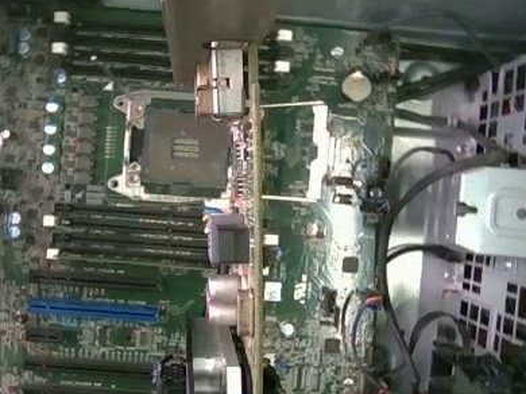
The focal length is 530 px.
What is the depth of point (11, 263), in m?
0.369
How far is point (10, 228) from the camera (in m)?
0.360
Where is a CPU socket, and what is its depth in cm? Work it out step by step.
Pixel: (177, 151)
Opposite edges: (166, 201), (174, 92)
Size in pixels = sqrt((174 - 166)^2 + (201 - 92)^2) = 109 px
Real size: about 7.4 cm
Distance = focal length * real size / size in pixels = 530 * 7.4 / 109 = 36.0 cm
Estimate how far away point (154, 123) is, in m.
0.363
